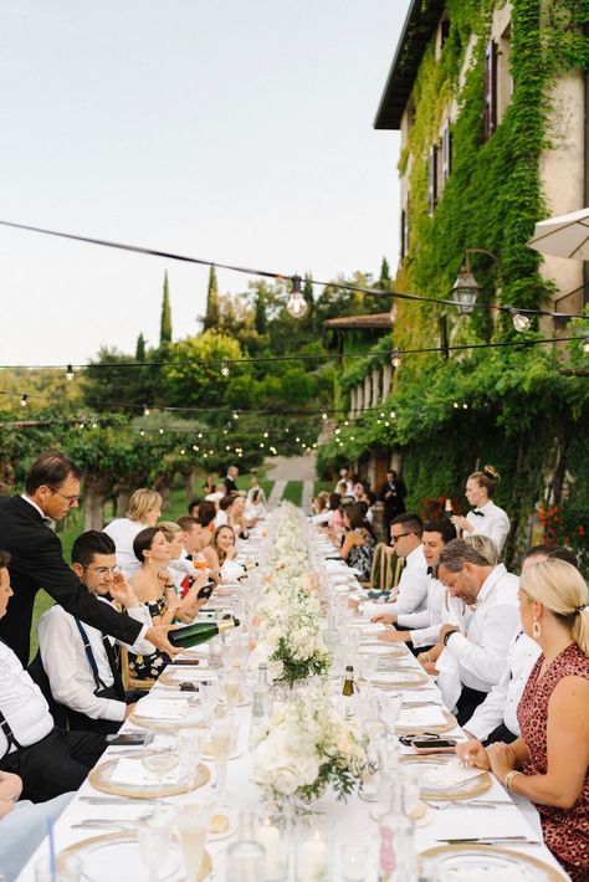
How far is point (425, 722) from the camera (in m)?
3.064
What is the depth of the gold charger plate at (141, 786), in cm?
242.8
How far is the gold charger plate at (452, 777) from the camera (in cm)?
249.7
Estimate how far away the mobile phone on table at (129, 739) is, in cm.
288.3
